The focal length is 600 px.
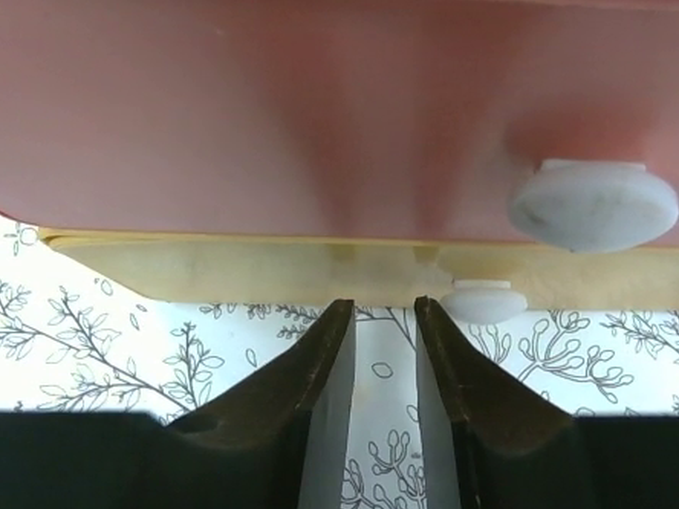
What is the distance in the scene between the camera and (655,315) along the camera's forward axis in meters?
0.186

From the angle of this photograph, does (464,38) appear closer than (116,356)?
Yes

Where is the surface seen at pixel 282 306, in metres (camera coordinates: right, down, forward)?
(-0.017, 0.016, 0.189)

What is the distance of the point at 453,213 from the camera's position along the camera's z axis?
10.3 centimetres

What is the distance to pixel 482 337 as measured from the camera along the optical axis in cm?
18.5

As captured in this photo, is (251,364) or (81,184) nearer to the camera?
(81,184)

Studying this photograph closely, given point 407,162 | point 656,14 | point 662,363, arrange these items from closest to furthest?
point 656,14 < point 407,162 < point 662,363

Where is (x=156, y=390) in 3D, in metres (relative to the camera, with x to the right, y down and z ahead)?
(-0.054, 0.040, 0.183)

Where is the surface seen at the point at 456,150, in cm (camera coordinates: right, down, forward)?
(1.6, -1.4, 8.1)

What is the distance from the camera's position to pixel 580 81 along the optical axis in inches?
2.54

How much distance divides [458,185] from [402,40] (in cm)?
3.6

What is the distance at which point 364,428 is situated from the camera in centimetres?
17.9

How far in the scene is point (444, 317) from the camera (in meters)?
0.127

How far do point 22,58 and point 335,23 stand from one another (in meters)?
0.035

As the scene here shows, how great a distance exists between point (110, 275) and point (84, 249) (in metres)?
0.025

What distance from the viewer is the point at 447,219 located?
106 millimetres

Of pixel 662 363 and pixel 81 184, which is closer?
pixel 81 184

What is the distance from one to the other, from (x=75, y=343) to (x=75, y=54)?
140mm

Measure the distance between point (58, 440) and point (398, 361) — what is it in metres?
0.155

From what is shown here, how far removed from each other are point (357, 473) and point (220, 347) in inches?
2.16

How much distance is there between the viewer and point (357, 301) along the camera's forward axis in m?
0.180

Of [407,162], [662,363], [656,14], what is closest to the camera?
[656,14]

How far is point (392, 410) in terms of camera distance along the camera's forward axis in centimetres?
18.0
